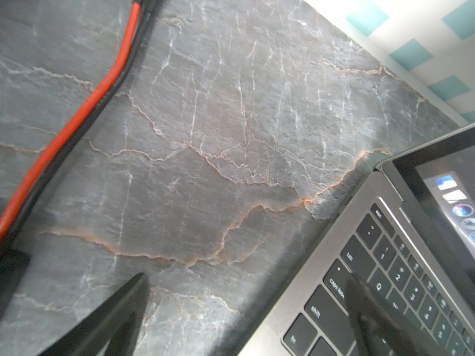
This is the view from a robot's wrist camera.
Q1. In the approach direction, what's the distance between the fingertips and the laptop? A rough figure will do. Spell it out.
A1. five centimetres

Q2. How far is the laptop displaced sideways from the gripper fingers? A rough figure will do. Spell it out.
A2. right by fourteen centimetres

